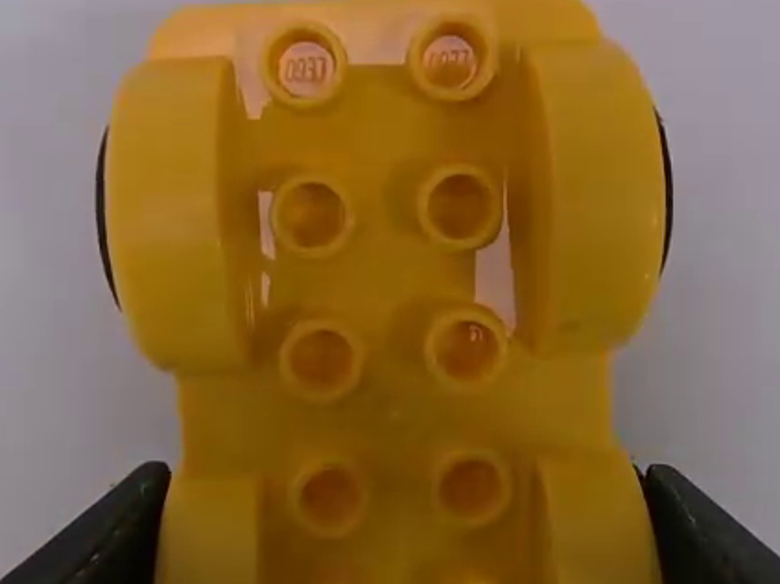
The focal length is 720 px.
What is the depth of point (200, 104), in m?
0.07
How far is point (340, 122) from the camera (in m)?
0.08
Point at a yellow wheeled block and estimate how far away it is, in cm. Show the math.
Location: (404, 505)
Opposite edges: (138, 343), (628, 334)
Size in the image = sqrt((628 - 138)^2 + (343 - 334)^2) = 490 px
Actual size ≈ 4.9 cm
Depth = focal length * actual size / size in the image = 720 * 4.9 / 490 = 7.2 cm
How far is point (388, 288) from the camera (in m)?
0.08
